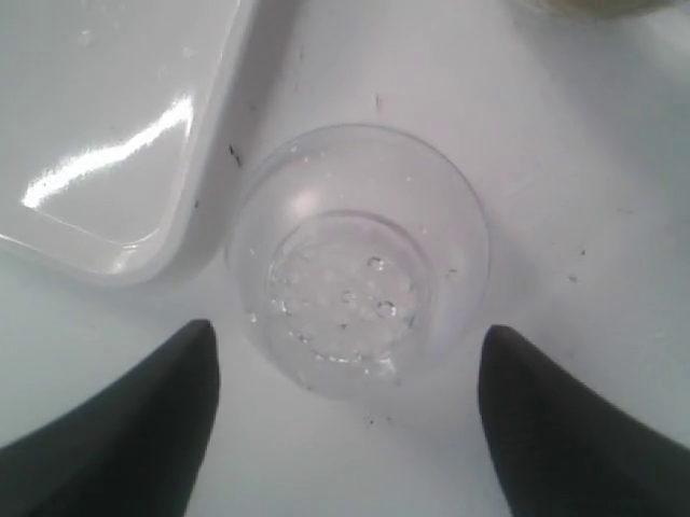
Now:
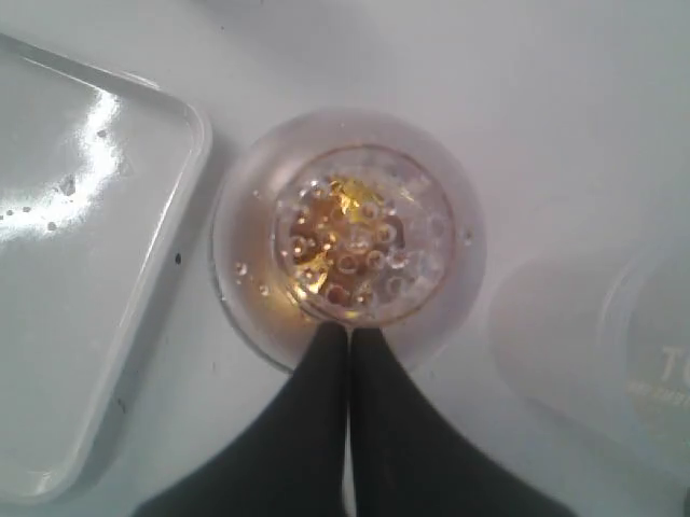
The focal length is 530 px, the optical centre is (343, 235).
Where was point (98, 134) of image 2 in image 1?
out of view
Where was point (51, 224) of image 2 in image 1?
out of view
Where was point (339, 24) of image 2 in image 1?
out of view
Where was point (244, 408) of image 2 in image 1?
[435, 162]
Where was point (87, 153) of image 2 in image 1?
out of view
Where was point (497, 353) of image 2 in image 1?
out of view
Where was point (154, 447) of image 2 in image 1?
[292, 214]
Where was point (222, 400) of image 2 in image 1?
[399, 146]
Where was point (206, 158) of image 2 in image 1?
out of view
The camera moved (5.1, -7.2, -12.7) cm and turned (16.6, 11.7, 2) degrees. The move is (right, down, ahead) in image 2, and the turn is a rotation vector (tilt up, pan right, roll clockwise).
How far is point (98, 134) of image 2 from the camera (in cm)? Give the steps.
Match in image 1: out of view, so can't triangulate
Estimated depth ≈ 31.2 cm
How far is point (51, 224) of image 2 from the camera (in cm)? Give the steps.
Match in image 1: out of view, so can't triangulate
Estimated depth ≈ 30.4 cm
